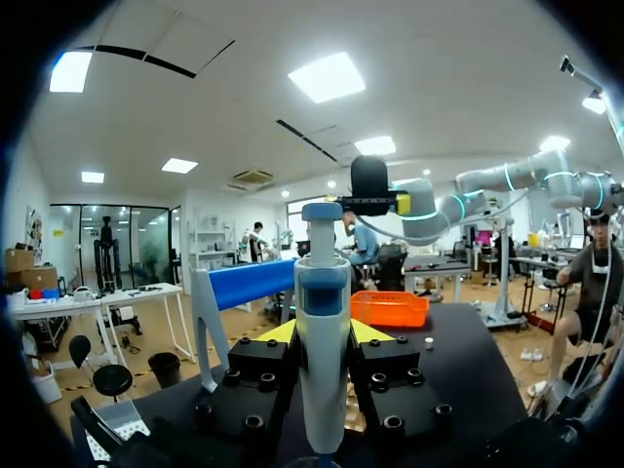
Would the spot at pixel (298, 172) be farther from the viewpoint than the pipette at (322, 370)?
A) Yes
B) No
A
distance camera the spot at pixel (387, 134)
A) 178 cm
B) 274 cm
B
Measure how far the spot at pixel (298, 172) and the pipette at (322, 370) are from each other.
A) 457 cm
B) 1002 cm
A
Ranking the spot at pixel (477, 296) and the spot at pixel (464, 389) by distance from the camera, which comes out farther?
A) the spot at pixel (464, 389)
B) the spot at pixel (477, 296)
B
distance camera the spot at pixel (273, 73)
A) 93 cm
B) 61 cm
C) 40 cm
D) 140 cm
D
